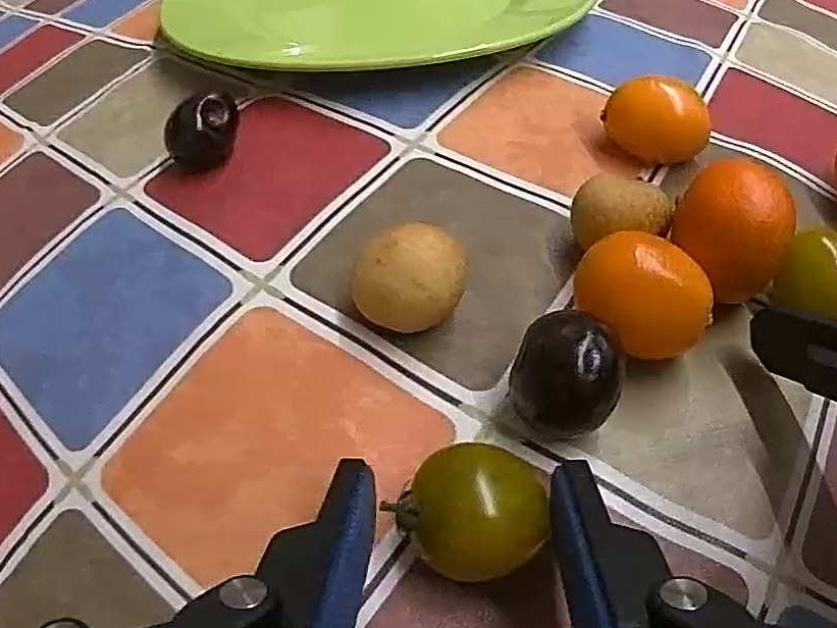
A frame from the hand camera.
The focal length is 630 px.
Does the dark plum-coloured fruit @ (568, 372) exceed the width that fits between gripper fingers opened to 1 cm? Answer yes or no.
yes
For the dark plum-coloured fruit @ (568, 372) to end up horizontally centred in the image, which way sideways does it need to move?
left
